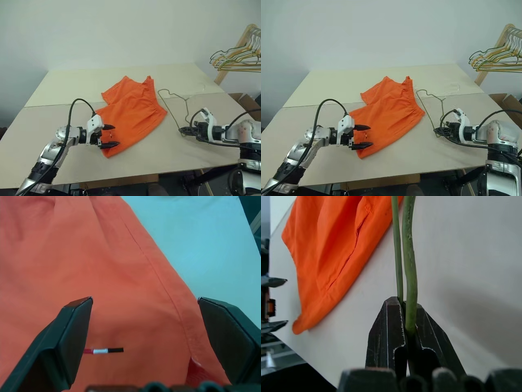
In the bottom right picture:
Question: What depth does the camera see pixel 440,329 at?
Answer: Roughly 2.6 inches

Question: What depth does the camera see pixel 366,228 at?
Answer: Roughly 7.2 inches

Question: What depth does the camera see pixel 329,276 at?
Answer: Roughly 10.0 inches

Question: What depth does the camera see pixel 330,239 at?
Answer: Roughly 9.3 inches

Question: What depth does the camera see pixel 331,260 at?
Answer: Roughly 9.9 inches

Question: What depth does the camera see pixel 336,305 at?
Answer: Roughly 10.5 inches

